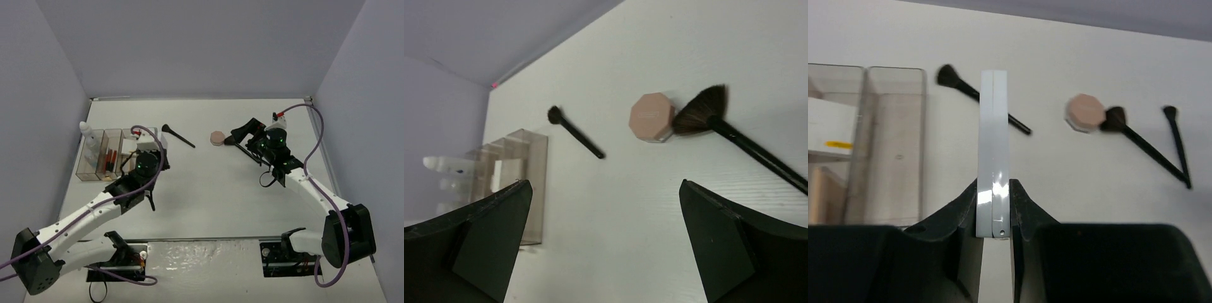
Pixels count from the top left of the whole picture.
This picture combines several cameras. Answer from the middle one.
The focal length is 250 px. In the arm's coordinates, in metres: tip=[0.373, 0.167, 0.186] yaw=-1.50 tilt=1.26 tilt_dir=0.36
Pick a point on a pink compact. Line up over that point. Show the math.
Pink compact: at (651, 116)
Going straight down, the gripper lands at: (715, 203)
Error right in the image: about -0.058 m
Error up in the image: about 0.115 m
Image right, in the arm's axes = (cos(yaw), sin(yaw)) = (cos(-1.50), sin(-1.50)) = (0.071, -0.997)
Image up, in the arm's axes = (-sin(yaw), cos(yaw)) = (0.997, 0.071)
Move = error right * image right + error up * image up = -0.058 * (0.071, -0.997) + 0.115 * (0.997, 0.071) = (0.111, 0.066) m
Goal = tip + move = (0.373, 0.167) + (0.111, 0.066) = (0.484, 0.233) m
Distance to move = sqrt(0.111^2 + 0.066^2) = 0.129 m
Lined up before moving (within 0.02 m)? 0.129 >= 0.02, so no
